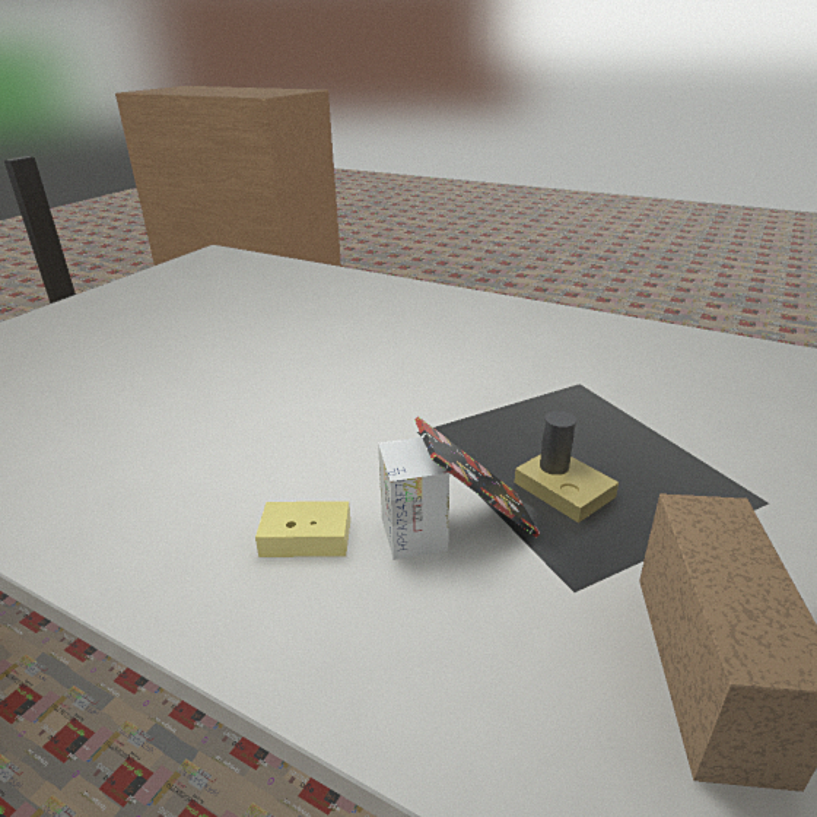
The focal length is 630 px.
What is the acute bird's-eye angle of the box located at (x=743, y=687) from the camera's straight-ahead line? 7°
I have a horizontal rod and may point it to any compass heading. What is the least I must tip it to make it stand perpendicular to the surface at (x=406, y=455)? 90°
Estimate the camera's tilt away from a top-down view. 59°
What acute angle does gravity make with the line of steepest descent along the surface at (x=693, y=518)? 90°
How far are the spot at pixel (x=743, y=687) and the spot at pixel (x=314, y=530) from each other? 36 cm
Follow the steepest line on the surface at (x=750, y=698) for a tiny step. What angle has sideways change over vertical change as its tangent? 0°
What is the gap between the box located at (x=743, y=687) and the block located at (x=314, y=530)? 26 cm
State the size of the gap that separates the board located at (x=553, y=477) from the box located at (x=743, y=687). 9 cm
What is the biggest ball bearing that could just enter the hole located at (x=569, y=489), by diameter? 2 cm
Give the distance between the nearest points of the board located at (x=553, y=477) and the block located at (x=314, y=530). 18 cm
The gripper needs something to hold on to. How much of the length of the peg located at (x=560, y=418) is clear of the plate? 6 cm
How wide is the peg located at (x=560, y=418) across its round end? 3 cm
